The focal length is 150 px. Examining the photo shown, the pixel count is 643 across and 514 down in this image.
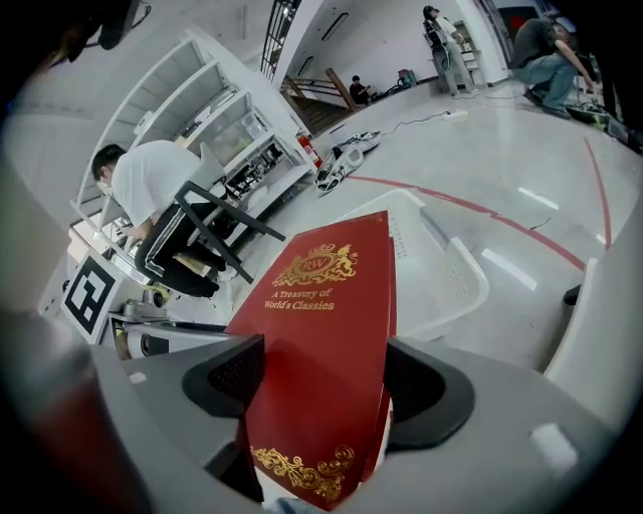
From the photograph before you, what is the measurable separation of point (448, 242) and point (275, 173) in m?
1.932

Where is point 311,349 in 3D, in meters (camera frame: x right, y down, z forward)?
(-0.005, 0.053, 0.084)

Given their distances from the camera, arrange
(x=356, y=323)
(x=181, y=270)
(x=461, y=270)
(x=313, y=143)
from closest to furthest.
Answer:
(x=356, y=323)
(x=461, y=270)
(x=181, y=270)
(x=313, y=143)

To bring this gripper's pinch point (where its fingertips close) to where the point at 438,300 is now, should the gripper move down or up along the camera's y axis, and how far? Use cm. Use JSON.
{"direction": "down", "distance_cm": 3.1}

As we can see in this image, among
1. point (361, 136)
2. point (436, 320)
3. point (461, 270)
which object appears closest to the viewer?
point (436, 320)

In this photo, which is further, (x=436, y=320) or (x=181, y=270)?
(x=181, y=270)

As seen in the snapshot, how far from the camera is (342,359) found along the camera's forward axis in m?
0.072

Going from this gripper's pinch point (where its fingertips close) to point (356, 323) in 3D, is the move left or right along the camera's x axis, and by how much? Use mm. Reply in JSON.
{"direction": "right", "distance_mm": 28}

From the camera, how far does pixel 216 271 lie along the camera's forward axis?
1.363 m

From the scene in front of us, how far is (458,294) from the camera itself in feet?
0.539

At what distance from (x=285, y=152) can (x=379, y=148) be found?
104.0 cm

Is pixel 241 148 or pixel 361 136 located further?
pixel 361 136

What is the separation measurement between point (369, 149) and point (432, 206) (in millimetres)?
929

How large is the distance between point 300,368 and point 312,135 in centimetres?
410.3

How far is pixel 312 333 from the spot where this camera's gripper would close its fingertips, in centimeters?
1.7

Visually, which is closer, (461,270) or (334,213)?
(461,270)

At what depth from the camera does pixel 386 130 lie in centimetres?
123.7

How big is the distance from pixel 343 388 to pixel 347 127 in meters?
1.943

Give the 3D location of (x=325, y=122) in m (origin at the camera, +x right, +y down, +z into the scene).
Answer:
(0.094, -3.382, 2.932)

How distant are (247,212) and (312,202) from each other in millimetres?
759

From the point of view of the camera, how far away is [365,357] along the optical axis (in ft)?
0.225

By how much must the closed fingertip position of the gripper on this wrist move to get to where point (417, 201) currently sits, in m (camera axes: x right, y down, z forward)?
(0.165, -0.153, 0.109)

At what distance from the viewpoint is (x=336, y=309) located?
9.6 cm

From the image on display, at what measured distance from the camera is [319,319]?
96mm

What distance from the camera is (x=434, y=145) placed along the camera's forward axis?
0.629 m

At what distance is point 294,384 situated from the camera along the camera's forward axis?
72 mm

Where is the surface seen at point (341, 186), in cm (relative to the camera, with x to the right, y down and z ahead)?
(13.3, -50.6, 94.7)
